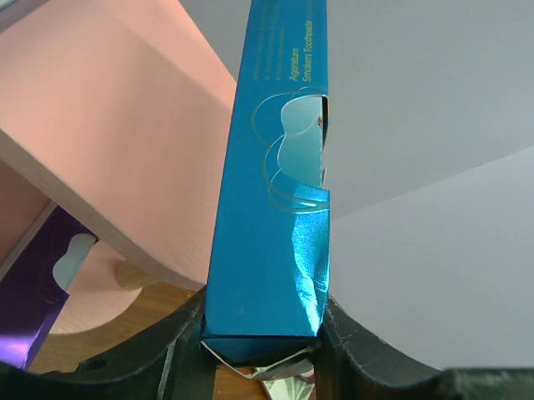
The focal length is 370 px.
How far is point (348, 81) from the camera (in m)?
0.620
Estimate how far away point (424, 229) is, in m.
0.969
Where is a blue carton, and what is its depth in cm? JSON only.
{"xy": [266, 297], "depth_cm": 11.1}
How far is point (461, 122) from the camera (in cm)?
75.9
